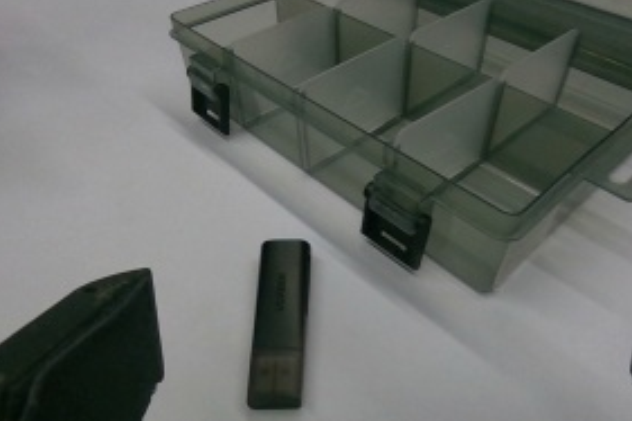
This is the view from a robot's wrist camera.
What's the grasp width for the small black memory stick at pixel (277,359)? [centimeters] 1.6 centimeters
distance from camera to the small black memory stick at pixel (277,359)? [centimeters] 14.7 centimeters
